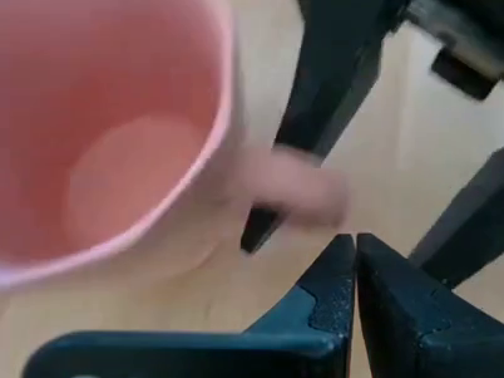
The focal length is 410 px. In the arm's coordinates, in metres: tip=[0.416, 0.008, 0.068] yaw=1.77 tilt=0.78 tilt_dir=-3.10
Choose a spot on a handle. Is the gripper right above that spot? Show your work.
Handle: at (301, 192)
Spot straight below the gripper: (312, 289)
Error right in the picture ≈ -0.015 m
Error up in the picture ≈ 0.011 m
Picture right, in the arm's axes = (cos(yaw), sin(yaw)) = (cos(1.77), sin(1.77)) = (-0.198, 0.980)
Picture up, in the arm's axes = (-sin(yaw), cos(yaw)) = (-0.980, -0.198)
Move = error right × picture right + error up × picture up = -0.015 × (-0.198, 0.980) + 0.011 × (-0.980, -0.198) = (-0.008, -0.017) m
Target = tip + move = (0.416, 0.008) + (-0.008, -0.017) = (0.408, -0.009) m
Distance to move = √((-0.008)² + (-0.017)²) = 0.019 m
Lined up (within 0.02 m)? 0.019 < 0.02, so yes
